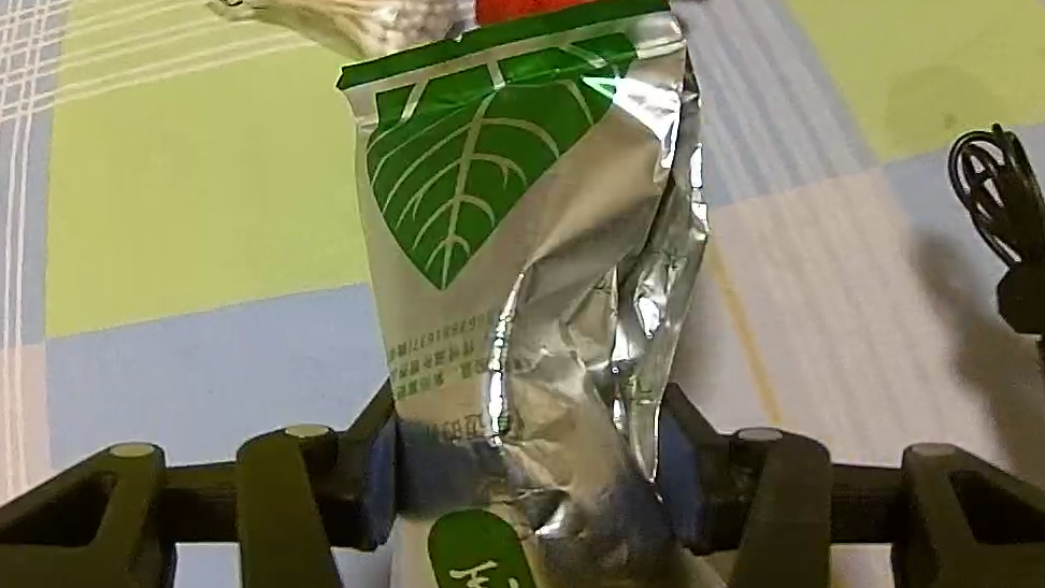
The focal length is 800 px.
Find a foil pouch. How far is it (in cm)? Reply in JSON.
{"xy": [532, 156], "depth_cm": 13.8}
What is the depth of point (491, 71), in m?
0.15
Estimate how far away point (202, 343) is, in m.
0.22
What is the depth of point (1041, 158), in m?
0.28
